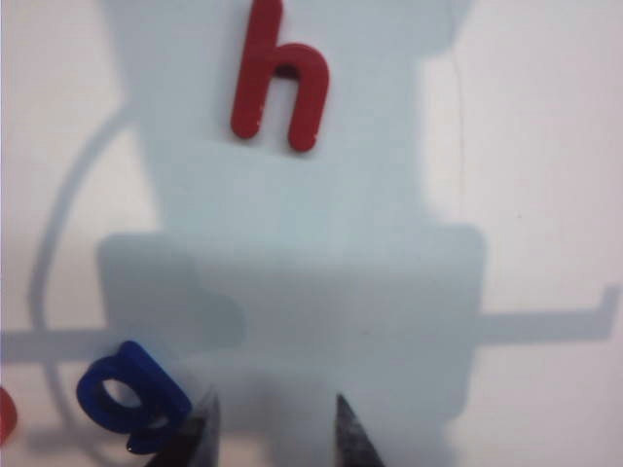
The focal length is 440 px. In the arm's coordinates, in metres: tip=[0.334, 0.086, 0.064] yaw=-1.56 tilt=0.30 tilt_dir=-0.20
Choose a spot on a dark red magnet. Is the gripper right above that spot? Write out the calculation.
Dark red magnet: pixel (302, 62)
Where the gripper would land: (280, 331)
Error right in the picture ≈ 0.006 m
Error up in the picture ≈ 0.072 m
Picture right, in the arm's axes = (cos(yaw), sin(yaw)) = (cos(-1.56), sin(-1.56)) = (0.011, -1.000)
Picture up, in the arm's axes = (-sin(yaw), cos(yaw)) = (1.000, 0.011)
Move = error right × picture right + error up × picture up = 0.006 × (0.011, -1.000) + 0.072 × (1.000, 0.011) = (0.072, -0.005) m
Goal = tip + move = (0.334, 0.086) + (0.072, -0.005) = (0.406, 0.081) m
Distance to move = √(0.072² + (-0.005)²) = 0.072 m
Lined up (within 0.02 m)? 0.072 ≥ 0.02, so no
